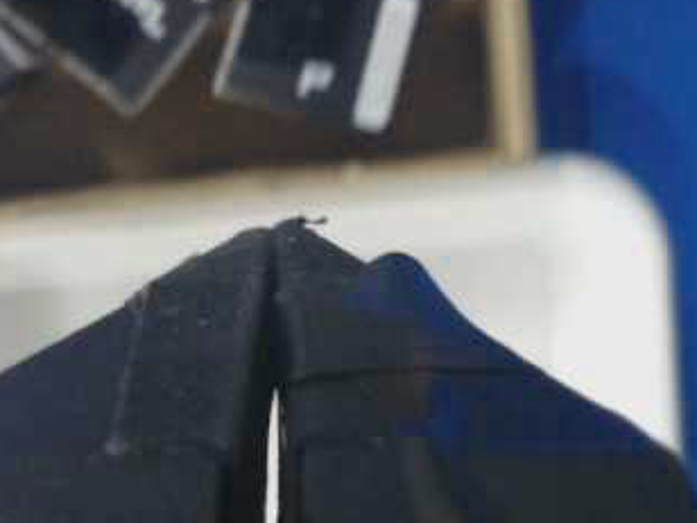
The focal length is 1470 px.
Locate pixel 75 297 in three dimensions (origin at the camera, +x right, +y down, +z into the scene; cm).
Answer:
(-8.3, 1.1, 44.2)

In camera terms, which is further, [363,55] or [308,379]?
[363,55]

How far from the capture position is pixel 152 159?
436mm

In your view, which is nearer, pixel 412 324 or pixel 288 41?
pixel 412 324

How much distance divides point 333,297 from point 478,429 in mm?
33

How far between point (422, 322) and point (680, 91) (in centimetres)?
34.2

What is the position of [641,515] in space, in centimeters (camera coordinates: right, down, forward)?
(1.6, 1.4, 8.3)

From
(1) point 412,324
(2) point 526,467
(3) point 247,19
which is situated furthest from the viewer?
(3) point 247,19

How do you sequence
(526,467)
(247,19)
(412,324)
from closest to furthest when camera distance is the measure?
(526,467) < (412,324) < (247,19)

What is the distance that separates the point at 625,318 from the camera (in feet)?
1.393

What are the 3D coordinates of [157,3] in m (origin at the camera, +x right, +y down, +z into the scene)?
(-0.050, -0.068, 0.383)

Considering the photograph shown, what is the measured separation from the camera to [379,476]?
8.9 centimetres

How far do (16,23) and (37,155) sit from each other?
6.0 cm

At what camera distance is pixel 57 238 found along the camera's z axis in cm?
41.4

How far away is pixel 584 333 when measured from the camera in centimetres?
44.2

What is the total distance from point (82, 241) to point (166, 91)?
5.1 cm

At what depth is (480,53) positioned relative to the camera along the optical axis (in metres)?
0.436

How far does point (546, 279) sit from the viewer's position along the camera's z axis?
1.459 ft

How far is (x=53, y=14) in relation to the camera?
383mm

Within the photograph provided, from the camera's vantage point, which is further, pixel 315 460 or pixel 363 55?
pixel 363 55

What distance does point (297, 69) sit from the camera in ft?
1.269

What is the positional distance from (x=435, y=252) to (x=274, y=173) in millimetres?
54

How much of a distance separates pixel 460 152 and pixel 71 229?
0.388 feet
